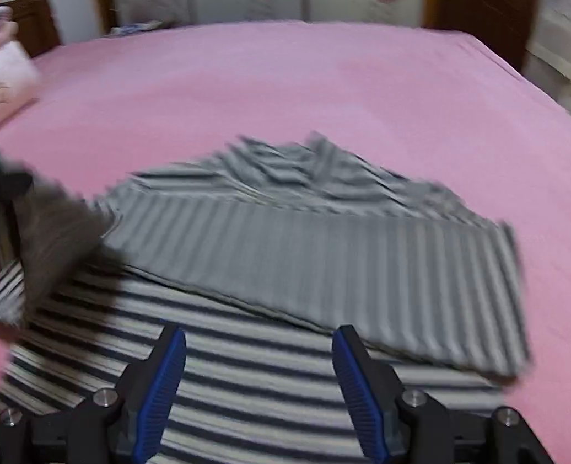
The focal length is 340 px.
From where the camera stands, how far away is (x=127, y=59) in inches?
40.10

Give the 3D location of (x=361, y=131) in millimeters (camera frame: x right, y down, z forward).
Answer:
(121, -157, 507)

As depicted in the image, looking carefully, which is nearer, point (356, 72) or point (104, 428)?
point (104, 428)

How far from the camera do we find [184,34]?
48.59 inches

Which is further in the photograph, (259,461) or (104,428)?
(259,461)

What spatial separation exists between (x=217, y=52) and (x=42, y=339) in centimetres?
96.0

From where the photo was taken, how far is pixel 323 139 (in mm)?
416

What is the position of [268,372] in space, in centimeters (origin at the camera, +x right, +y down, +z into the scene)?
(-1.2, 10.6, 24.1)

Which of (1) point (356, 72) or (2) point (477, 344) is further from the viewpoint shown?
(1) point (356, 72)

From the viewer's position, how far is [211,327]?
26.7cm

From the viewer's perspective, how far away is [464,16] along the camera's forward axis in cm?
218.0

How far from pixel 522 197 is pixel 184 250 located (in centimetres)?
43.7

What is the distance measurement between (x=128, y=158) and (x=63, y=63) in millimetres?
1194

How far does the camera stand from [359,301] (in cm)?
28.0

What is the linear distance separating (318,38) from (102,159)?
86.1cm

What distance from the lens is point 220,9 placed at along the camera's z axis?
6.234ft

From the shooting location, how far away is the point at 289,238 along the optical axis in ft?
1.09

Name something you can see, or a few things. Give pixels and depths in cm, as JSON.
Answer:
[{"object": "grey-and-white striped shirt", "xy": [257, 426], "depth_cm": 21.1}, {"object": "pink bed", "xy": [312, 94], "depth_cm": 62.9}]
